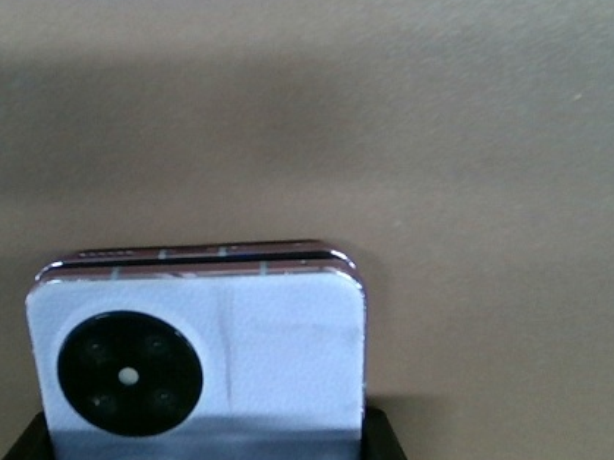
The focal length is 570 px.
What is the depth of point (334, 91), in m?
0.122
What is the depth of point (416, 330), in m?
0.138
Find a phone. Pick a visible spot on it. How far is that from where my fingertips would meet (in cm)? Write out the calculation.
Where the fingertips would meet: pixel (212, 427), depth ≈ 16.4 cm
Phone: pixel (198, 365), depth ≈ 12.6 cm
Forward = object depth - fingertip depth = 12.6 - 16.4 = -3.8 cm
Right of the fingertips ≈ -0.1 cm
Down from the fingertips ≈ -2.8 cm
Total distance = √(forward² + right² + down²) = √((-3.8)² + (-0.1)² + (-2.8)²) = 4.7 cm
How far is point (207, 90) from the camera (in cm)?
12.2
